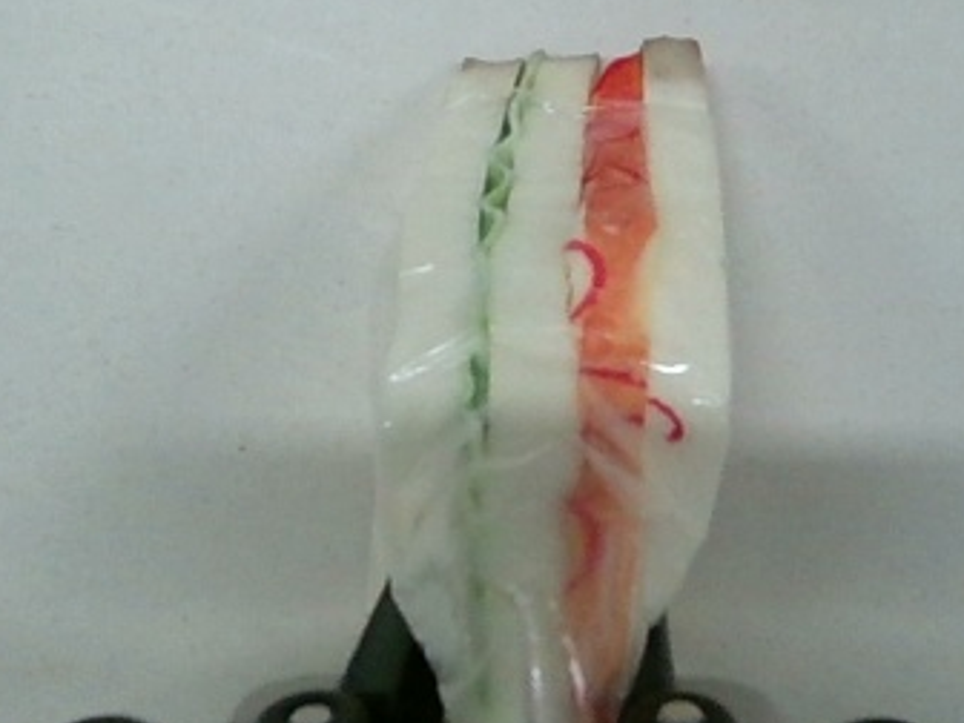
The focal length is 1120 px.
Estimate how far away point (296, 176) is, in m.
0.210
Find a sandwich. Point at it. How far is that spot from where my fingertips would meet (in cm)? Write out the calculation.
Where the fingertips would meet: pixel (530, 629), depth ≈ 16.3 cm
Sandwich: pixel (546, 431), depth ≈ 13.2 cm
Forward = object depth − fingertip depth = 13.2 − 16.3 = -3.1 cm
Right of the fingertips ≈ 0.4 cm
Down from the fingertips ≈ -3.4 cm
Straight-line distance = √(forward² + right² + down²) = √((-3.1)² + 0.4² + (-3.4)²) = 4.6 cm
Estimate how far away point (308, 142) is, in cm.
21.0
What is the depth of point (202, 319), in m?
0.208
